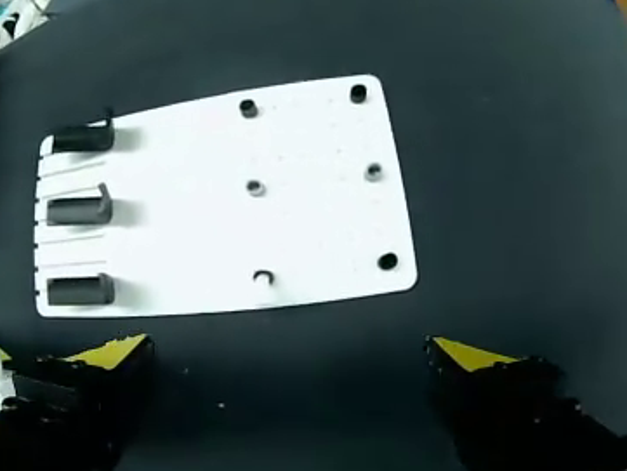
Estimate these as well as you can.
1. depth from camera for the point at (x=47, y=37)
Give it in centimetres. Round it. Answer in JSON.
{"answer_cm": 29}
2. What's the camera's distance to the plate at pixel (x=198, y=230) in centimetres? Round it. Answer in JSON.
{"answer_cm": 25}
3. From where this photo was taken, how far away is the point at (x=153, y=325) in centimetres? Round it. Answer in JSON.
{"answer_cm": 25}
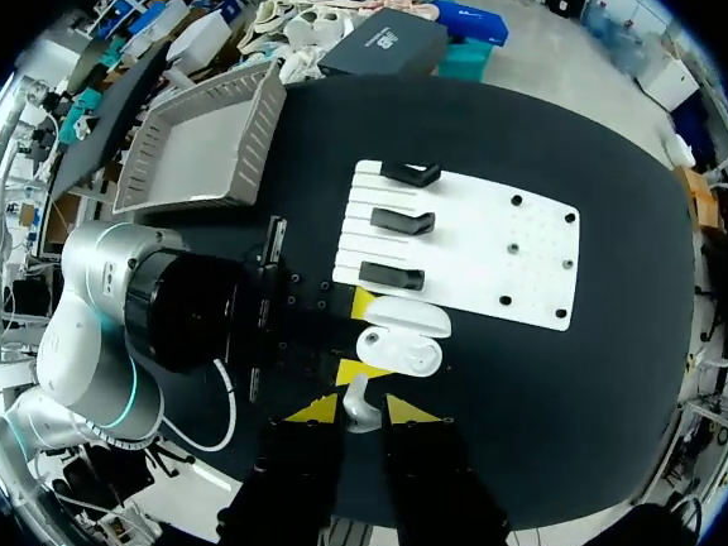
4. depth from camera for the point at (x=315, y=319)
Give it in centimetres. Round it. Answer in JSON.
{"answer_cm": 16}
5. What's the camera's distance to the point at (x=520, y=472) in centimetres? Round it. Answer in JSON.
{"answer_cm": 25}
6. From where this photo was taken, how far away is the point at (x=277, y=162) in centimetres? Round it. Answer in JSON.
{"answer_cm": 35}
